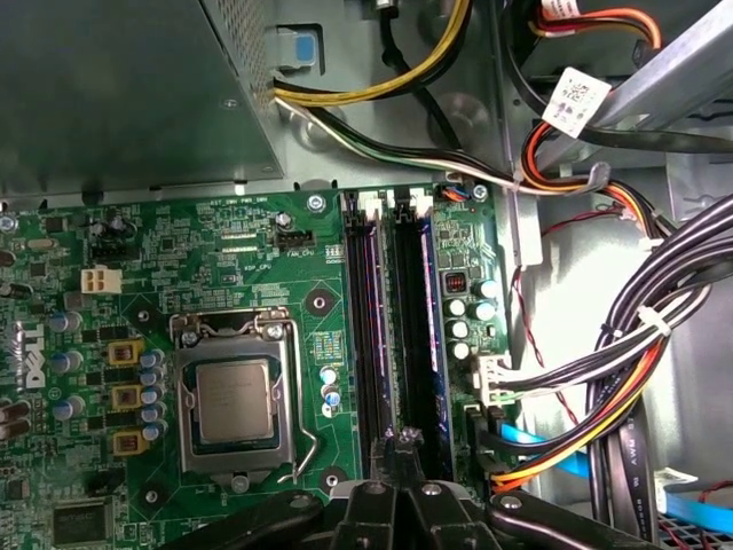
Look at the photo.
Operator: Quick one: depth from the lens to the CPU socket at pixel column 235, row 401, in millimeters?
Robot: 187
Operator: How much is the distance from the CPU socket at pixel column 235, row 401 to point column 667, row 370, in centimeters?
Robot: 20.2
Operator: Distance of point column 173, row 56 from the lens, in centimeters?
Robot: 10.8
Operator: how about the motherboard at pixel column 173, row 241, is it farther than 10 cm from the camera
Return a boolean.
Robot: true
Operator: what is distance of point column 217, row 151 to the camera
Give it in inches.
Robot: 6.7
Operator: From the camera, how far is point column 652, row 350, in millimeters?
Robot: 149
